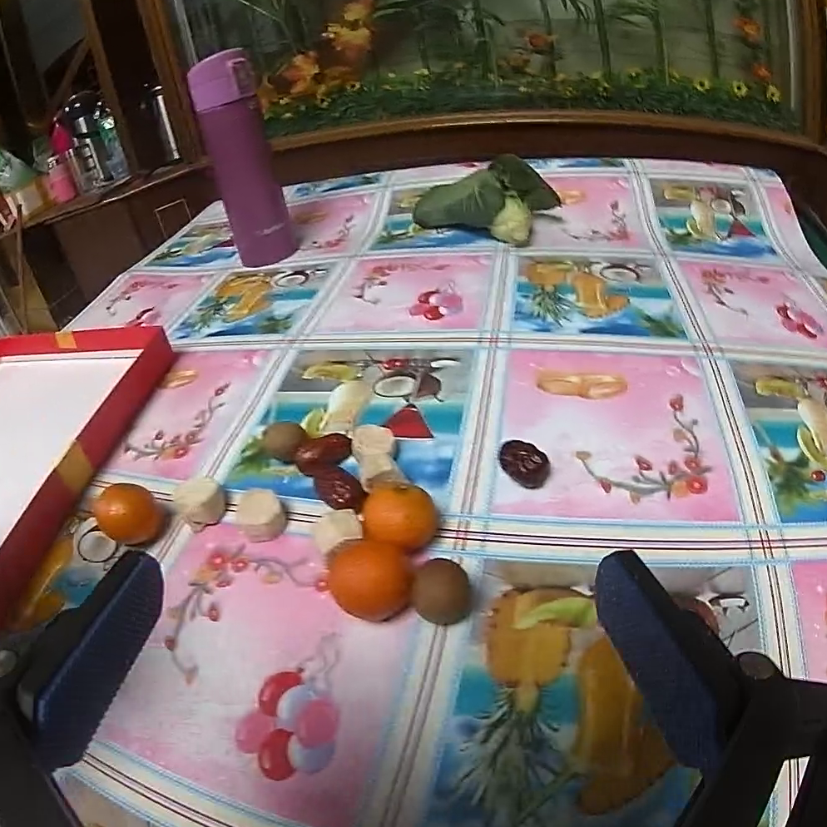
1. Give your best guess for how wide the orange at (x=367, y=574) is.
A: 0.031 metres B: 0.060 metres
A: 0.031 metres
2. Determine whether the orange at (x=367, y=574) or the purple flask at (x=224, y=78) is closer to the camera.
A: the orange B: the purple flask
A: the orange
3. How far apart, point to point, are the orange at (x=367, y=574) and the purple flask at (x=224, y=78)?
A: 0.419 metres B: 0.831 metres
A: 0.419 metres
